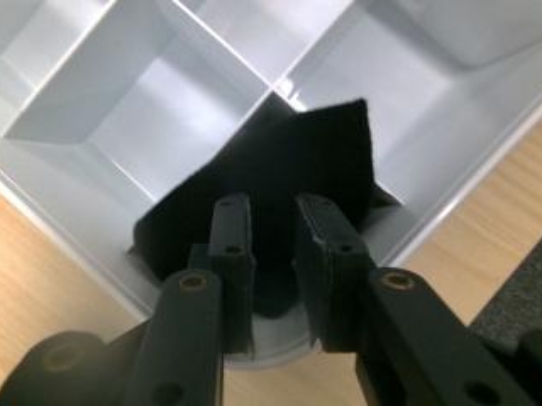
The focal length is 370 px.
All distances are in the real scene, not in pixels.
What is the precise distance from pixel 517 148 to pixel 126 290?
182 mm

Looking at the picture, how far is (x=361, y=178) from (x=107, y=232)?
0.088 m

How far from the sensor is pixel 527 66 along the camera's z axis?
0.429 feet

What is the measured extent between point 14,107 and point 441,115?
0.186m

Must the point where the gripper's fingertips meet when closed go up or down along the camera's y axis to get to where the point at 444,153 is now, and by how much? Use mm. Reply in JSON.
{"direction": "up", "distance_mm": 24}

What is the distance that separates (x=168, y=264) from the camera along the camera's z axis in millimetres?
109

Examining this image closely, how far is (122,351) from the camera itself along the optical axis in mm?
60

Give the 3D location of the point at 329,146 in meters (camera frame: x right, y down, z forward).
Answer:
(0.018, -0.017, 0.115)

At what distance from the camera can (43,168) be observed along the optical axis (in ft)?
0.419

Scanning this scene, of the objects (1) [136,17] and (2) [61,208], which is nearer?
(2) [61,208]

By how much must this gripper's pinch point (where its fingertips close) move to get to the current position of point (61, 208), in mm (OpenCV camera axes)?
(-68, -4, 3)

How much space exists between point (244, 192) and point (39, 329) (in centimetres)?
15.2

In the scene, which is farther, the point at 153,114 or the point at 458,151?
the point at 153,114

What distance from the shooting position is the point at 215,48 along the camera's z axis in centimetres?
13.8

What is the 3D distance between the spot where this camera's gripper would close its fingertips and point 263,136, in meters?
0.028

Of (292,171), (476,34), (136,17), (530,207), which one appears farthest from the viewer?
(530,207)

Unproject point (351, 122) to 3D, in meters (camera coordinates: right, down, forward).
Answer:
(0.023, -0.024, 0.111)

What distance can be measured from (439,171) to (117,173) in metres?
0.139

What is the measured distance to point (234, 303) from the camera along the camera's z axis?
75mm

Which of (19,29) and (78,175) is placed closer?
(78,175)

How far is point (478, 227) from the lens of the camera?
0.183 metres

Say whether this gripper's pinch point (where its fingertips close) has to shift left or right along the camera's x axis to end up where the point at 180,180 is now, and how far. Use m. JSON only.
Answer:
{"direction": "left", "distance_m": 0.044}

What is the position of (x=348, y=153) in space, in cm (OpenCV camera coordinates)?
(2.3, -1.5, 11.5)

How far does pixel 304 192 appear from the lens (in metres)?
0.108

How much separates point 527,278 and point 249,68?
90.7cm

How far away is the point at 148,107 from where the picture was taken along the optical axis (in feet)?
0.580

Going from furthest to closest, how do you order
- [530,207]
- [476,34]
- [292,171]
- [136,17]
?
1. [530,207]
2. [476,34]
3. [136,17]
4. [292,171]
